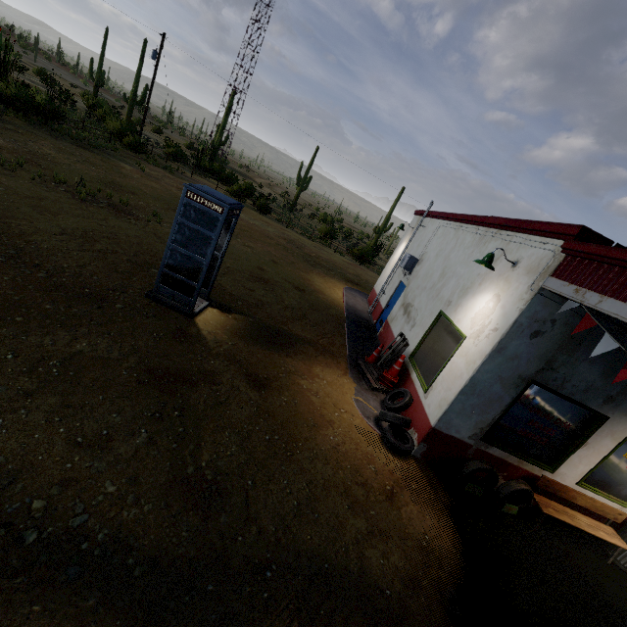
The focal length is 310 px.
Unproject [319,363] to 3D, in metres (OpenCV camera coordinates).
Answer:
(0.16, 1.29, 8.04)

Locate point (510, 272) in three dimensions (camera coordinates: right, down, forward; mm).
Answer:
(3840, -791, 6098)

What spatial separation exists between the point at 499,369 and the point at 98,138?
29754mm

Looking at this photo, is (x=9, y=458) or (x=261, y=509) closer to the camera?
(x=9, y=458)

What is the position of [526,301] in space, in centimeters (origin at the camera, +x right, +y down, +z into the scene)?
(363, -21, 534)

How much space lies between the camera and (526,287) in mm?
5492

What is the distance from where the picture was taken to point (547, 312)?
533 cm

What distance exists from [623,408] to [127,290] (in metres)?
10.2

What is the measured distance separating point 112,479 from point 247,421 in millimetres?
2052

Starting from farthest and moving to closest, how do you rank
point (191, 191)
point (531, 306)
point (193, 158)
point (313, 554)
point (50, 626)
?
point (193, 158), point (191, 191), point (531, 306), point (313, 554), point (50, 626)

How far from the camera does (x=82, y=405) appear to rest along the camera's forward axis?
162 inches

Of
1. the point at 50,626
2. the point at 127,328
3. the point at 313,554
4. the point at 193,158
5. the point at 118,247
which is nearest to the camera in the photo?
the point at 50,626

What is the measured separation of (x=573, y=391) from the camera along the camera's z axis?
19.0 ft

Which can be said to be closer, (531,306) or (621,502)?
(531,306)

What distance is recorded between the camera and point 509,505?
613 cm

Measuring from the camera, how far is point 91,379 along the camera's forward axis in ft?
14.9

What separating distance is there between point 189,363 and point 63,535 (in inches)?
123

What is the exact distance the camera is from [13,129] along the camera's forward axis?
14.5m

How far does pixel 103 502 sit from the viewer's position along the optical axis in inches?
129

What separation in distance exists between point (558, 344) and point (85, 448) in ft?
23.9

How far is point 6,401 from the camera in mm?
3709

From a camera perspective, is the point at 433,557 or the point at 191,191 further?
the point at 191,191

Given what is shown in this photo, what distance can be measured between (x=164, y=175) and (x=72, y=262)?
1872cm
